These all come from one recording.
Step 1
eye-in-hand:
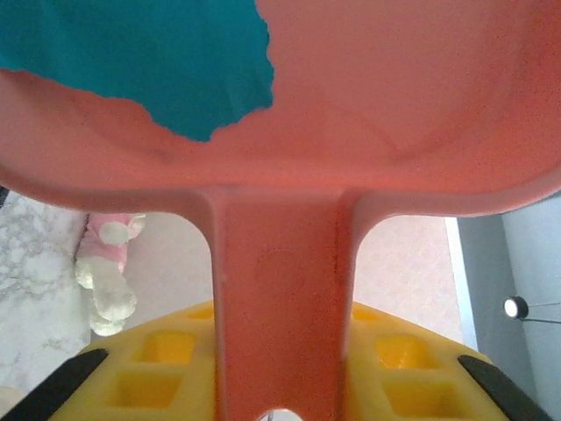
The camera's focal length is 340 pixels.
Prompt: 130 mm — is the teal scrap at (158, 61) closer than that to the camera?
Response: Yes

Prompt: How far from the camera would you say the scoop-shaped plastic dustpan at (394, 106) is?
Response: I'd estimate 85 mm.

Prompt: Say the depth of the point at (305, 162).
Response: Looks like 87 mm.

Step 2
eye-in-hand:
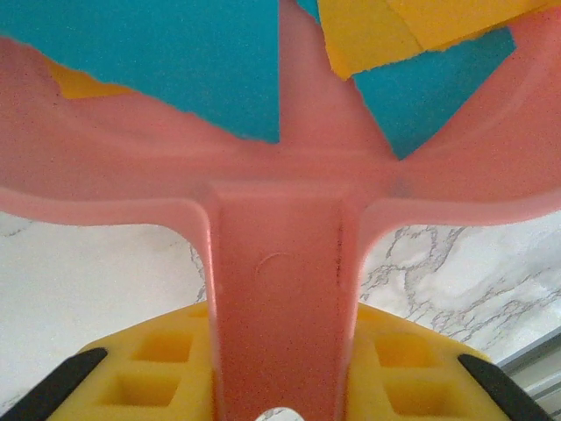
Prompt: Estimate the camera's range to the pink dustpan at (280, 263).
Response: 62 mm or so.

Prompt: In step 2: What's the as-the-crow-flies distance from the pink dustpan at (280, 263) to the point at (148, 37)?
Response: Roughly 56 mm.

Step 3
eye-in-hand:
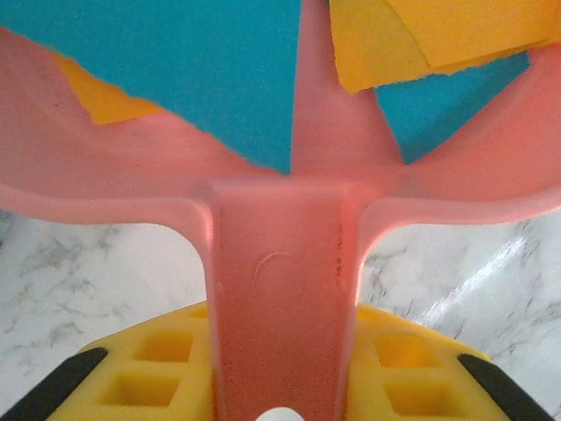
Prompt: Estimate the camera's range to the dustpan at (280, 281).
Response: Close to 64 mm.

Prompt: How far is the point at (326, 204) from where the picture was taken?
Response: The point at (326, 204) sits about 61 mm away.

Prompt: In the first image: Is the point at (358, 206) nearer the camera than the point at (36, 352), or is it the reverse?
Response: Closer: the point at (358, 206)

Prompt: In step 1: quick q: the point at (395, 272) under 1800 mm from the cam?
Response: Yes

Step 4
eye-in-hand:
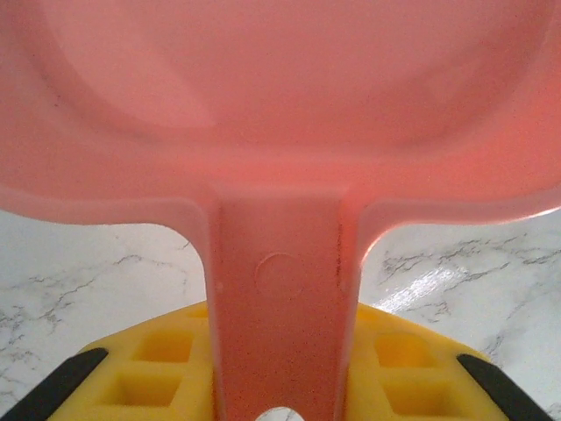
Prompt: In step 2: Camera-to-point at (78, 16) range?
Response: Looks like 71 mm.

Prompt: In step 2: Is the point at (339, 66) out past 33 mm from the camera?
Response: Yes

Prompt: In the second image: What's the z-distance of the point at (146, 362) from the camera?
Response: Maybe 64 mm.

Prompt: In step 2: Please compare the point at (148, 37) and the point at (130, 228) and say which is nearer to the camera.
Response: That's the point at (148, 37).

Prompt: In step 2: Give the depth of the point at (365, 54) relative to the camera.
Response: Depth: 73 mm.

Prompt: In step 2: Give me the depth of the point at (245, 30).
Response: Around 72 mm.

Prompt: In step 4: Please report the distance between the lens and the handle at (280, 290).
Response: Maybe 63 mm.

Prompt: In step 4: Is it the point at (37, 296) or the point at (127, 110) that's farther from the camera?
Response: It would be the point at (37, 296).

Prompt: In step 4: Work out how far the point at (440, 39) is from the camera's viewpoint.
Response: Depth: 76 mm.

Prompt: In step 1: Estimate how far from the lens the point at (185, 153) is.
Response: The point at (185, 153) sits about 88 mm away.

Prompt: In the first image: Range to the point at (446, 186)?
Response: Approximately 71 mm.

